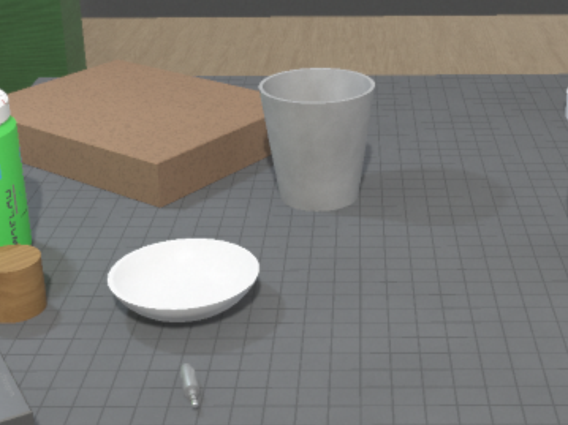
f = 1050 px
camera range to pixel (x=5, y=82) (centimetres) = 211.3
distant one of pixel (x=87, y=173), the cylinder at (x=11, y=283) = pixel (x=87, y=173)
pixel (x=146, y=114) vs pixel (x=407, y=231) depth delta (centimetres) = 14.1
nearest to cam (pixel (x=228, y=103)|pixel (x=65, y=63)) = pixel (x=228, y=103)
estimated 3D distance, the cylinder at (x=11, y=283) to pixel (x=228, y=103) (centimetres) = 32.6
